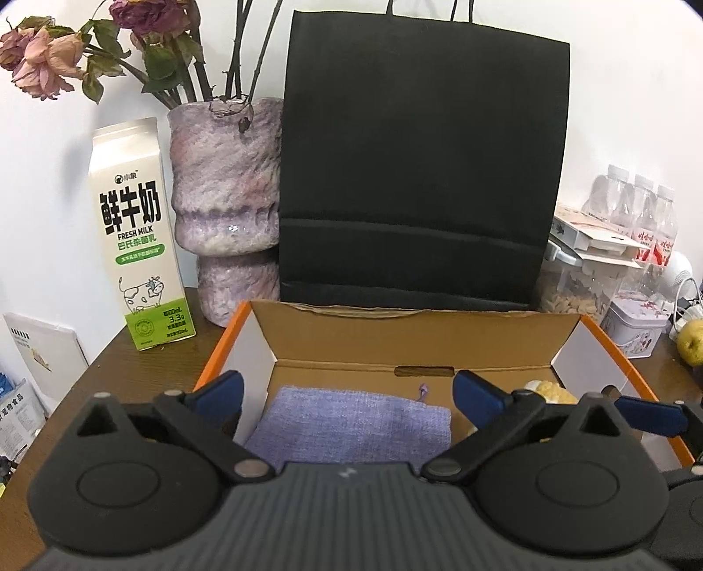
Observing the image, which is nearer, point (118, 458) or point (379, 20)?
point (118, 458)

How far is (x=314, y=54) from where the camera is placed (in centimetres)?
22.3

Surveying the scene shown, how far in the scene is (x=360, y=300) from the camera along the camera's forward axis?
318 millimetres

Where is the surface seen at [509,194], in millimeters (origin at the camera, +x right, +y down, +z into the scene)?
(140, -86, 255)

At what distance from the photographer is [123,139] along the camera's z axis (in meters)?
0.23

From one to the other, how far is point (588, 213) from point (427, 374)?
1.042 feet

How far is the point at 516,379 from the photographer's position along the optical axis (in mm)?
289

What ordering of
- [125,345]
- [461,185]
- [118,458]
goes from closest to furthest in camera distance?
1. [118,458]
2. [461,185]
3. [125,345]

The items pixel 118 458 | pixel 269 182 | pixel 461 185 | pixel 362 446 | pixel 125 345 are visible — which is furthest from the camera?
pixel 125 345

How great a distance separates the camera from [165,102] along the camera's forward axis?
0.24m

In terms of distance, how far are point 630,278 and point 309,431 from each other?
465 mm

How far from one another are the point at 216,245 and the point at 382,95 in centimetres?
19.9

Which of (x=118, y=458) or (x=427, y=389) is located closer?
(x=118, y=458)

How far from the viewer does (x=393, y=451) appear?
0.662ft

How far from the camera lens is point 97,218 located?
227 millimetres

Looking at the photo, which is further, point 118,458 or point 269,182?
point 269,182

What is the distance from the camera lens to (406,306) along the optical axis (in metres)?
0.32

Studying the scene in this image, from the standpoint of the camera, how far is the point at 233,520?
0.139ft

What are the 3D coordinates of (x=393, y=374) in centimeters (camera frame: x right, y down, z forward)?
(4.1, 7.6, 29.7)

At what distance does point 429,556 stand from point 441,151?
276 millimetres

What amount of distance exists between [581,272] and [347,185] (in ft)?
0.81

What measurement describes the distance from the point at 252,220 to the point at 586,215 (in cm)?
40.1

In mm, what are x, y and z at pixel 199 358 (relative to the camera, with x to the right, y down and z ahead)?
(-151, 67, 303)
